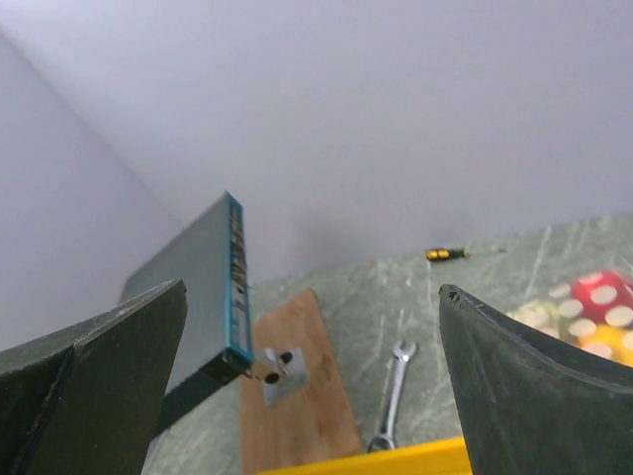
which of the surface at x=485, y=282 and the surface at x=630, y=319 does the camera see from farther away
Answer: the surface at x=485, y=282
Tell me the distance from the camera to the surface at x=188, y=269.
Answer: approximately 706 millimeters
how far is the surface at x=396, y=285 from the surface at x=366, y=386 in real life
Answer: approximately 234 millimeters
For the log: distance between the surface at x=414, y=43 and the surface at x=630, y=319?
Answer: approximately 481 millimeters
